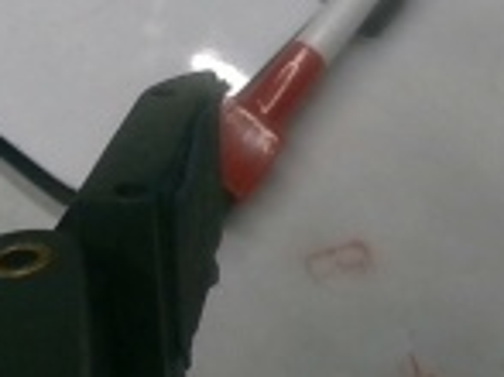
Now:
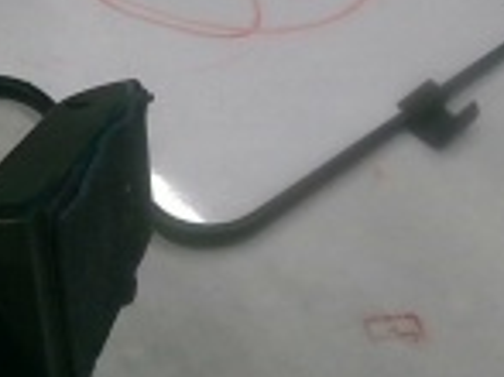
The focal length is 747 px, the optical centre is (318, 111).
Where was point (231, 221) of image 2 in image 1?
hidden
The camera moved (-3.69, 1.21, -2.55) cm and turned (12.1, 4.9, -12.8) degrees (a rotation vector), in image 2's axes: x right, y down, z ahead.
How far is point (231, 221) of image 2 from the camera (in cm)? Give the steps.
Same point in image 1: hidden, so can't triangulate
Depth by eye ≈ 18.0 cm
